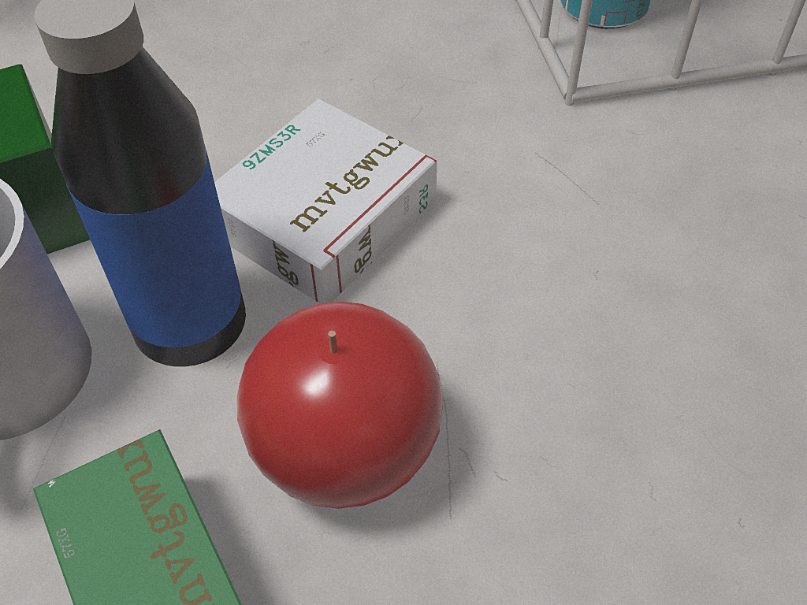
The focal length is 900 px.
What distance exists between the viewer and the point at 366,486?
310 mm

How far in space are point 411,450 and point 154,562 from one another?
9.3cm

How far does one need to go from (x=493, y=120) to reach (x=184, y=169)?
0.719 feet

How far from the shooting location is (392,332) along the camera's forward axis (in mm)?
320

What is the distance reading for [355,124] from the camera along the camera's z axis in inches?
17.29

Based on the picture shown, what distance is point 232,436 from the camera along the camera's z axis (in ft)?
1.21

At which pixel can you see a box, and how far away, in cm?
(324,199), 40.9 cm

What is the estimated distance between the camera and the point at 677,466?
358mm

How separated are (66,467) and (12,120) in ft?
0.51

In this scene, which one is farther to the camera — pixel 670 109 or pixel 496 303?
pixel 670 109

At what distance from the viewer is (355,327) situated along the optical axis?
316 millimetres

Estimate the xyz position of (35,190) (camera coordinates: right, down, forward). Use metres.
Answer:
(-0.163, -0.050, 0.396)

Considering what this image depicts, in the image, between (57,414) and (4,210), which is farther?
(57,414)

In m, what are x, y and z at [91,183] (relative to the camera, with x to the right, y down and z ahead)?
(-0.105, -0.040, 0.301)

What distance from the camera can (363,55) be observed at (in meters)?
0.52

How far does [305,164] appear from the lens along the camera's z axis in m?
0.42

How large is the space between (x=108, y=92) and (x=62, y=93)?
0.02 meters

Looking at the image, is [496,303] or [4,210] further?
[496,303]
